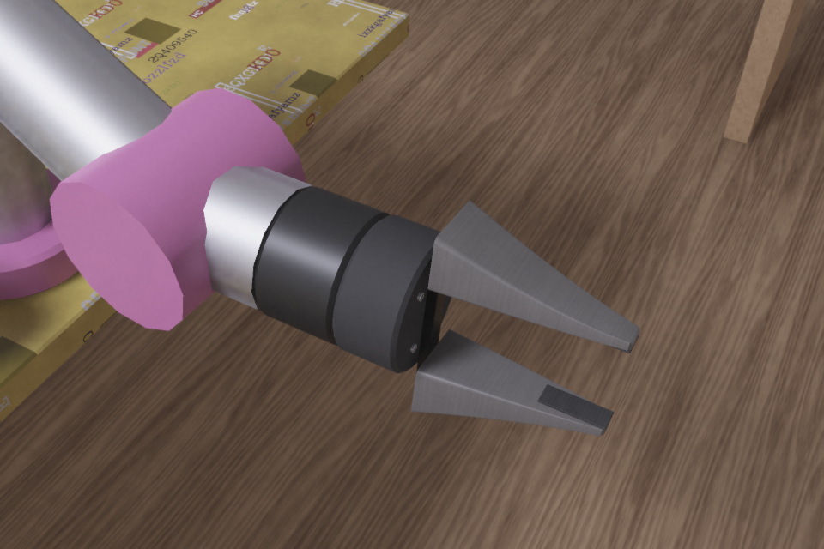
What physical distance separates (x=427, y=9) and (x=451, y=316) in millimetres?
1121

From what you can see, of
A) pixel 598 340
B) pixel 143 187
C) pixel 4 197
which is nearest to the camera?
pixel 598 340

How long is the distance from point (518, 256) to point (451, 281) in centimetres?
3.4

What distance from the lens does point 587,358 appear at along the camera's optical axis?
5.457 ft

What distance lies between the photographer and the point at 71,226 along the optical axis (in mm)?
503

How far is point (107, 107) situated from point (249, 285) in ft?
0.413

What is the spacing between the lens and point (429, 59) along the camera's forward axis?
2357 millimetres

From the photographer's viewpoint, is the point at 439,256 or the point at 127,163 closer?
the point at 439,256

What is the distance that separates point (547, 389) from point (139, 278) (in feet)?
0.711

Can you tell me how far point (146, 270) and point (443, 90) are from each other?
1.840 meters

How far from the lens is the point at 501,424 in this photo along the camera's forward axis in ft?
5.111

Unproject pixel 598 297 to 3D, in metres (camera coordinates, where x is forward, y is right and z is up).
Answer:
(1.773, 0.347, -0.042)

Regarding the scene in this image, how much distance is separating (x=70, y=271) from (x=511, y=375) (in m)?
0.391

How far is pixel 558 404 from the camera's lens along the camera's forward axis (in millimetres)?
469

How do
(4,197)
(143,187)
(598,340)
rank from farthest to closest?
(4,197)
(143,187)
(598,340)

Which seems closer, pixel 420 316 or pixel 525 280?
pixel 525 280

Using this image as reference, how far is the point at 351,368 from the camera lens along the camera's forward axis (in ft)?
5.369

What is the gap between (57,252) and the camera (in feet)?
2.297

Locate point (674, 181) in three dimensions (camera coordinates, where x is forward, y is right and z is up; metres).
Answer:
(2.028, 0.558, 0.198)

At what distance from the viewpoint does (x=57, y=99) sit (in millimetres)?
508

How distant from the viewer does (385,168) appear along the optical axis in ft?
6.690

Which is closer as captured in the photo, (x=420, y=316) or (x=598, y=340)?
(x=598, y=340)

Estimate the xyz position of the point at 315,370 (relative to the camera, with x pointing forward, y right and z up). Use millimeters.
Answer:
(1632, -165, -164)
